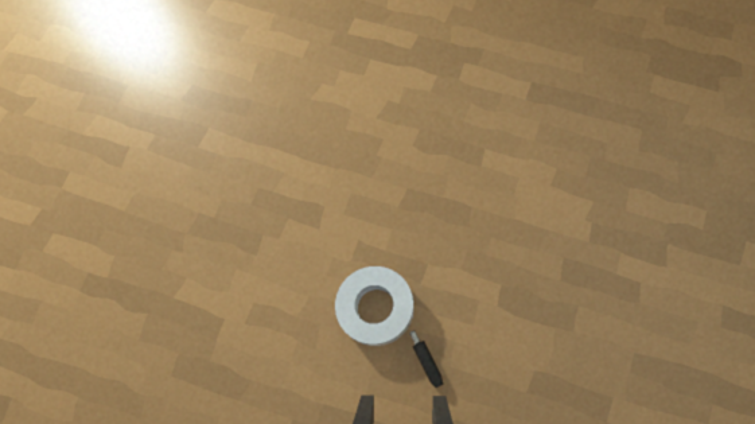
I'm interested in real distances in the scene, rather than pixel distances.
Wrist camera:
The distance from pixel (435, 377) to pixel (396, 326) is 0.05m.
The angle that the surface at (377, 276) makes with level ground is 0°.
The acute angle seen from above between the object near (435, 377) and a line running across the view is 64°.
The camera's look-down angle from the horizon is 70°.
